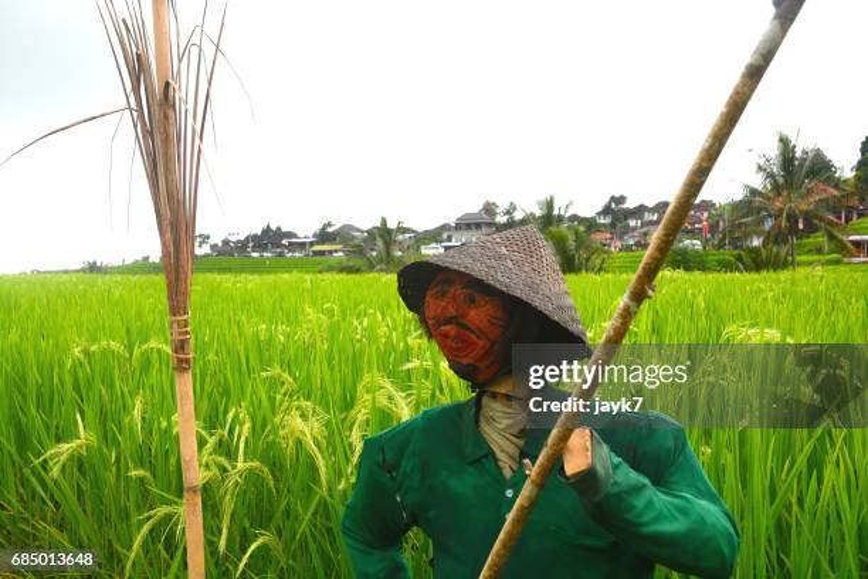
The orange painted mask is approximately 0.5 ft in width.
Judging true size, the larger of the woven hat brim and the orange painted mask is the woven hat brim.
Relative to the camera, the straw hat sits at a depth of 6.0 ft.
